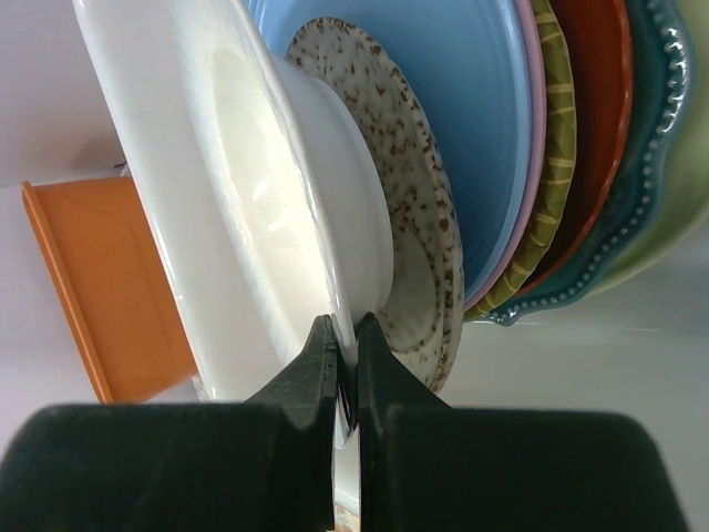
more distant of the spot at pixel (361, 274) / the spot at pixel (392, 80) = The spot at pixel (392, 80)
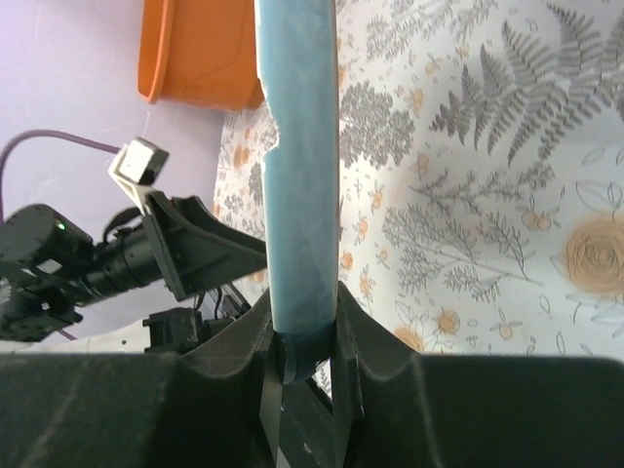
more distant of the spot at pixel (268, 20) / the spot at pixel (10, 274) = The spot at pixel (10, 274)
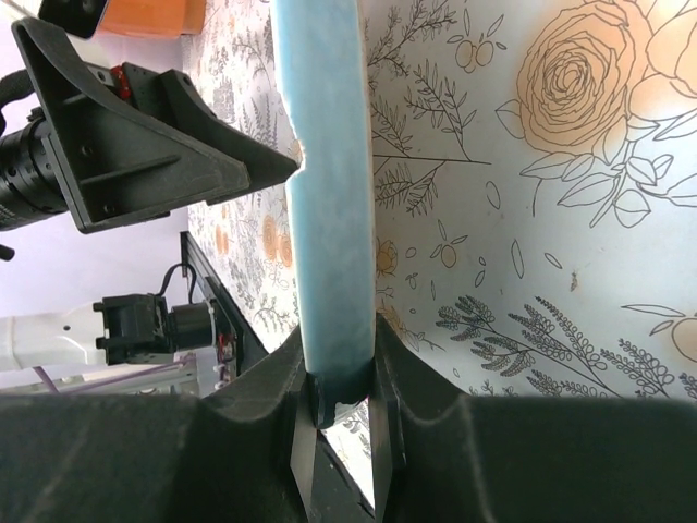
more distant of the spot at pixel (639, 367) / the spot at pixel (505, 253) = The spot at pixel (505, 253)
